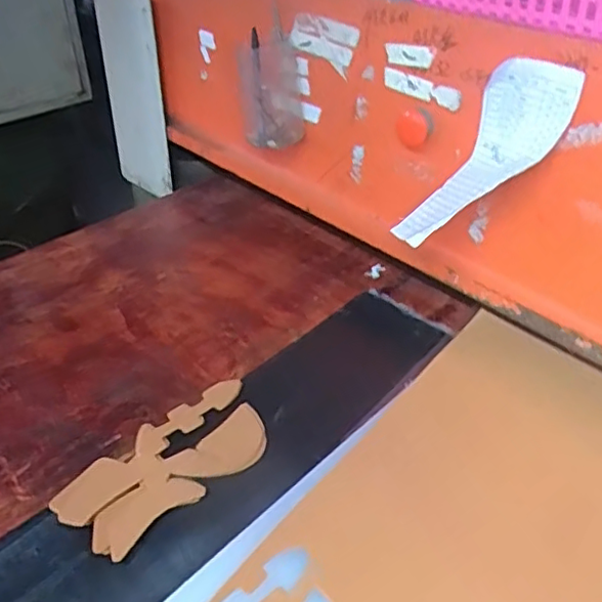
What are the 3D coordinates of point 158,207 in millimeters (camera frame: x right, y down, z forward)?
(-224, -147, 1003)

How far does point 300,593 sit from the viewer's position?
48.0 cm

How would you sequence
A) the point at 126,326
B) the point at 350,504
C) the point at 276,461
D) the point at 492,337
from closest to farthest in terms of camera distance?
the point at 350,504, the point at 276,461, the point at 492,337, the point at 126,326

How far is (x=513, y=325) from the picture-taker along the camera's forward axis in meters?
0.667

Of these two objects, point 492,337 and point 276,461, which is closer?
point 276,461

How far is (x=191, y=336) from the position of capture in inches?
30.01

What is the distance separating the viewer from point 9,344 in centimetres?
75.3

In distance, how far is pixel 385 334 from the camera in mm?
723

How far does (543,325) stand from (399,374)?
149 mm

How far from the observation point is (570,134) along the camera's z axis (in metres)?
0.548

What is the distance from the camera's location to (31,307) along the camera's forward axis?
81.0cm

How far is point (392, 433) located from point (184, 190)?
0.598m

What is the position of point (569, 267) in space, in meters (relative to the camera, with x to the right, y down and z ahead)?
(0.250, -0.031, 0.595)

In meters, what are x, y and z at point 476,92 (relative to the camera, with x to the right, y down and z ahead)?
(0.166, -0.197, 0.606)

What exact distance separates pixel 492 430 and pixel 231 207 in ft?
1.810

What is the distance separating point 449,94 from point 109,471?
1.586 ft

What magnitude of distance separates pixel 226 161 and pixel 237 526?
1.745ft

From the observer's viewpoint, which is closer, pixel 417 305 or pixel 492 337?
pixel 492 337

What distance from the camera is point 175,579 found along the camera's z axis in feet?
1.624

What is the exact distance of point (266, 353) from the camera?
73.0cm

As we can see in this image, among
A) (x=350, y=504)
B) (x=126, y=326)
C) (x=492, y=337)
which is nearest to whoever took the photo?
(x=350, y=504)

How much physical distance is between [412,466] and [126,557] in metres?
0.252

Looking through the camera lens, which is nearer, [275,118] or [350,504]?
[350,504]
